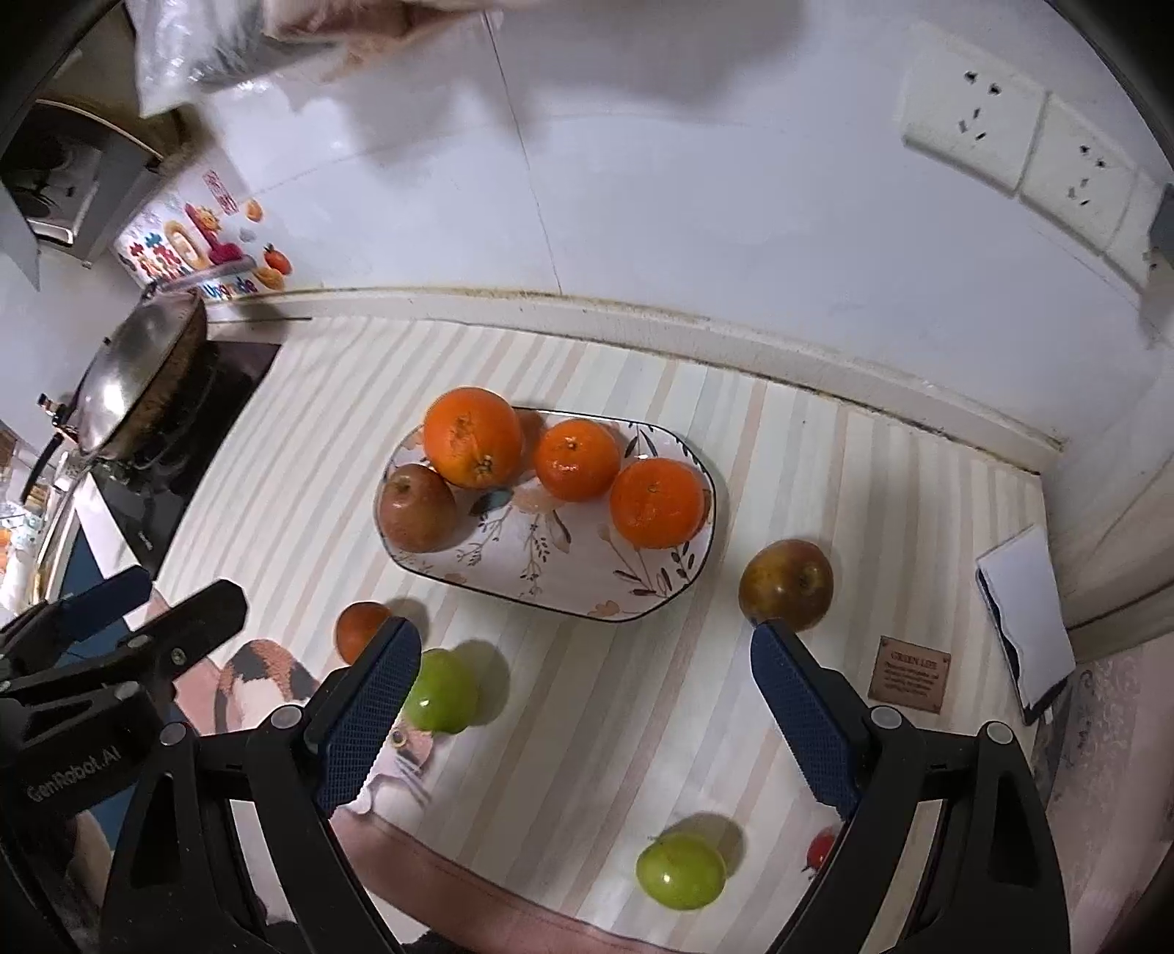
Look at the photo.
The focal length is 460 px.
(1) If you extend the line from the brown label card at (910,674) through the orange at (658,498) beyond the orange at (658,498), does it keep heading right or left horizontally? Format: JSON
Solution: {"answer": "left"}
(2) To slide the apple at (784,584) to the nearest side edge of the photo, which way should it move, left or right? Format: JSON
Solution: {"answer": "right"}
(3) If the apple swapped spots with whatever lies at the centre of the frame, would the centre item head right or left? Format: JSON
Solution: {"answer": "right"}
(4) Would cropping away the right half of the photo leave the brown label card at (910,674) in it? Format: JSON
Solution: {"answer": "no"}
